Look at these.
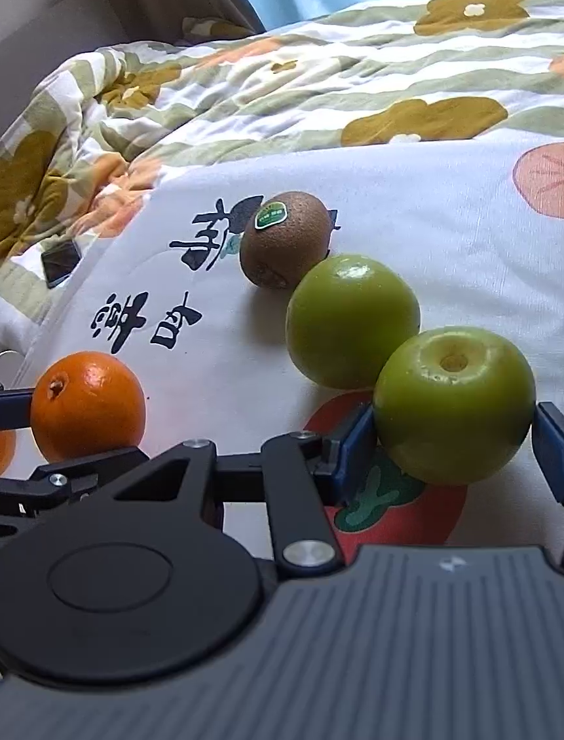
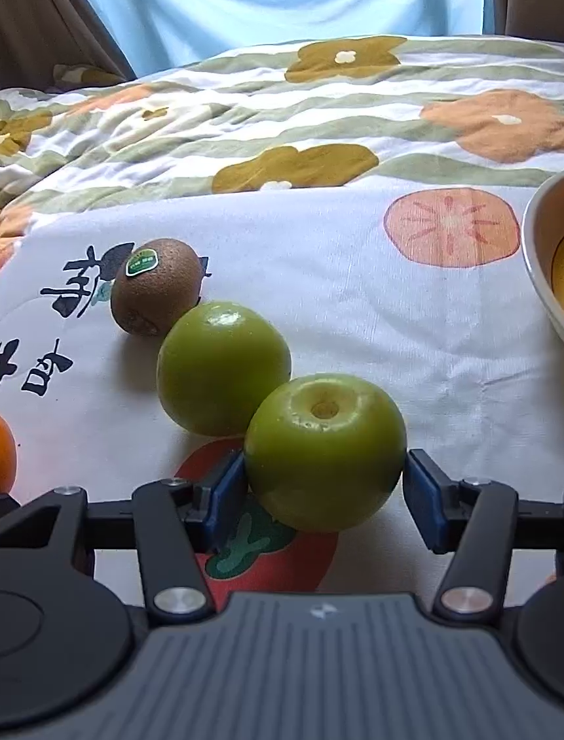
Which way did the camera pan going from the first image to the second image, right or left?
Right

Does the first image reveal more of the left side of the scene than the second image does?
Yes

